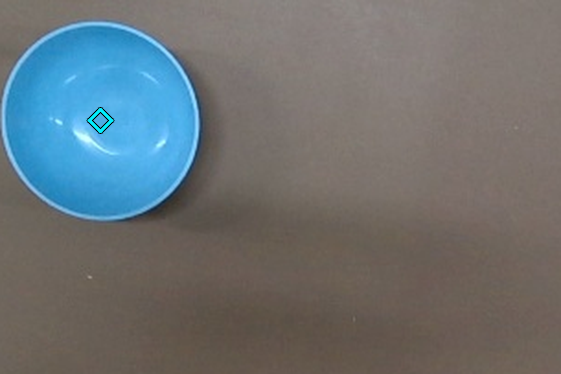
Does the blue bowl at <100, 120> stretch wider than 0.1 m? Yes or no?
Yes
